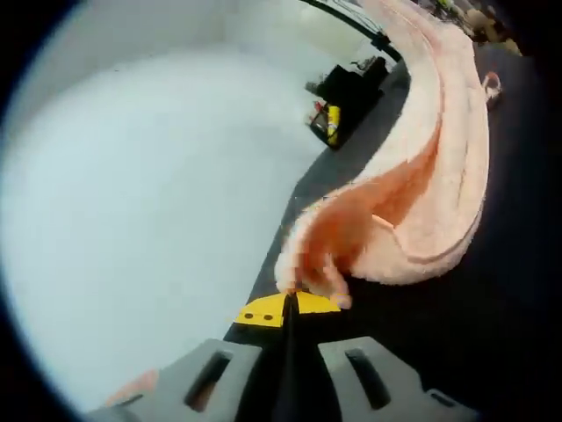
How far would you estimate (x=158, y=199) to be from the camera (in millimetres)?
445

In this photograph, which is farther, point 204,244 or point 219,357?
point 204,244

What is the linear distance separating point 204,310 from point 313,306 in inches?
15.68

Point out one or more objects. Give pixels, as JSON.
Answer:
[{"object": "black table", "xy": [491, 316]}]

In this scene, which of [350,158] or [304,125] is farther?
[304,125]

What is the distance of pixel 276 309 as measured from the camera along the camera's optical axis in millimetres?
88

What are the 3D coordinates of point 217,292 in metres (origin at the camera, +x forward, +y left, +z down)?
(0.412, 0.169, 0.199)

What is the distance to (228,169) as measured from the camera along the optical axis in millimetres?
629

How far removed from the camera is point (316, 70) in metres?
1.672

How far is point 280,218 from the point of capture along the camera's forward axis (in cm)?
63.3

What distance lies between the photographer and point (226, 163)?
63.6cm

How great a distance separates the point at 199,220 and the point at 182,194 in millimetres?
99

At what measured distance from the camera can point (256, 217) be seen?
58.6cm

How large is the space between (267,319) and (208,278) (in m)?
0.405

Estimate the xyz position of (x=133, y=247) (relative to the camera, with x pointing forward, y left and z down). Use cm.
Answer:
(34.9, 38.0, 8.9)

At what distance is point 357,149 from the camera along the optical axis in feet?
1.131

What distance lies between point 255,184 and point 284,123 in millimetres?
545
